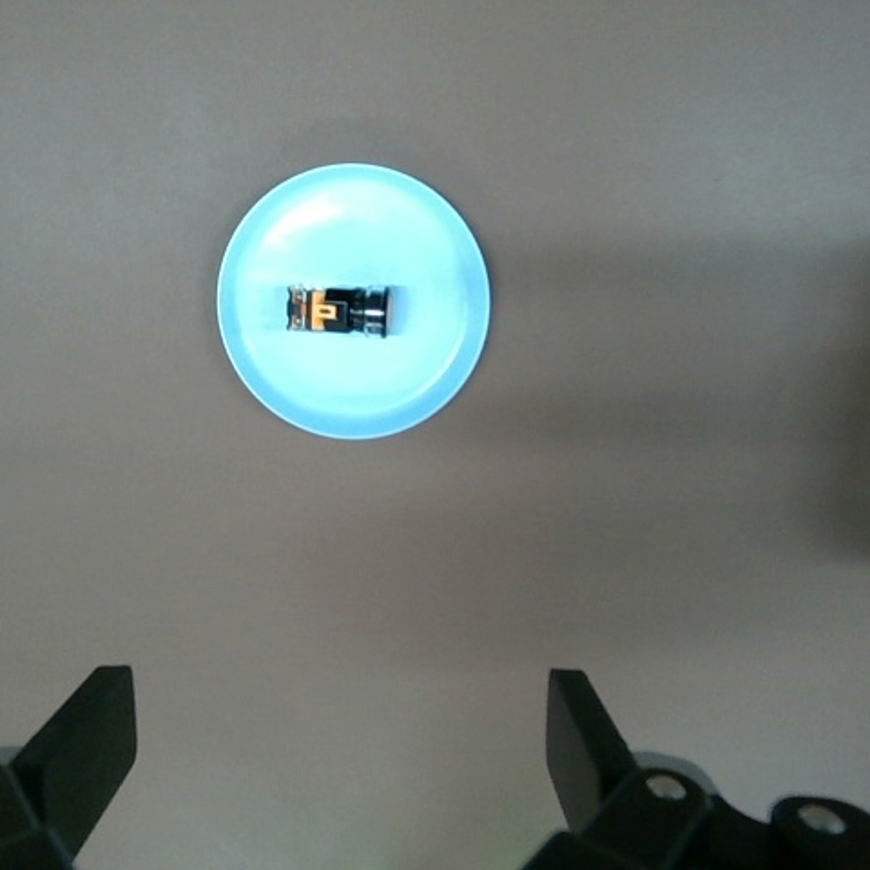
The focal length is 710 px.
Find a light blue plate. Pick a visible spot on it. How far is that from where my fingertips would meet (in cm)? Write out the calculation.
Where the fingertips would meet: at (340, 708), depth ≈ 16.4 cm
Light blue plate: at (348, 225), depth ≈ 47.5 cm
Ahead = object depth - fingertip depth = 47.5 - 16.4 = 31.1 cm
Right of the fingertips ≈ -1.4 cm
Down from the fingertips ≈ -20.9 cm
Straight-line distance = sqrt(ahead^2 + right^2 + down^2) = sqrt(31.1^2 + (-1.4)^2 + (-20.9)^2) = 37.5 cm
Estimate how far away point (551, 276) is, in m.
0.49
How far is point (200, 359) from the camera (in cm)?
51.1
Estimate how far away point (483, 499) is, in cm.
54.1
